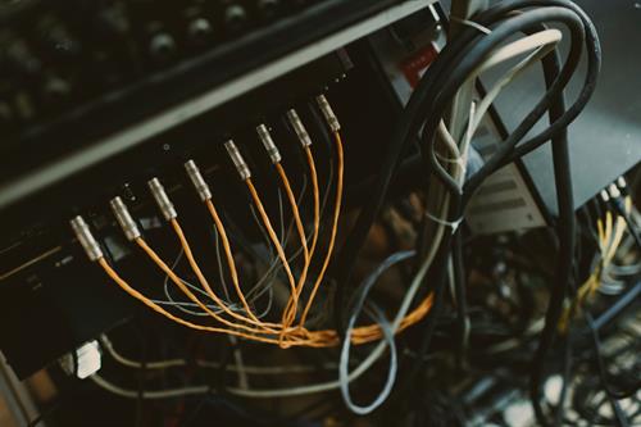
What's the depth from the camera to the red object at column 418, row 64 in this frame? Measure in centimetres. 69.2 centimetres
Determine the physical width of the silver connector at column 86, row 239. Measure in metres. 0.011 metres
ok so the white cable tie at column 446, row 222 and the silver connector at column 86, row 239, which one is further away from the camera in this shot the white cable tie
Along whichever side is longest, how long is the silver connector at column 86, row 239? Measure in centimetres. 3.6 centimetres
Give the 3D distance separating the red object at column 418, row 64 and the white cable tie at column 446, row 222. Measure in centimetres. 14.5 centimetres
